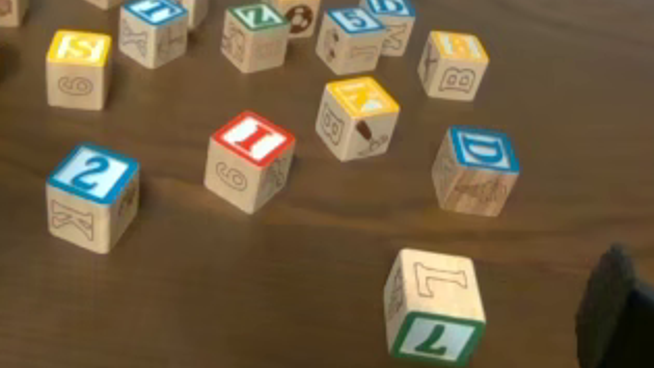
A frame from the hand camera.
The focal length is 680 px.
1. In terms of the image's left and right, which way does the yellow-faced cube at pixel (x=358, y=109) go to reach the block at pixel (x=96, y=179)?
Left.
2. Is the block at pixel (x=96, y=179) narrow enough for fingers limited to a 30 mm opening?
No.
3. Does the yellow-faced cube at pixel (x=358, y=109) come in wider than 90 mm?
No.
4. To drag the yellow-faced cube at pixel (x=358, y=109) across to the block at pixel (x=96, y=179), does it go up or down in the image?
Down.
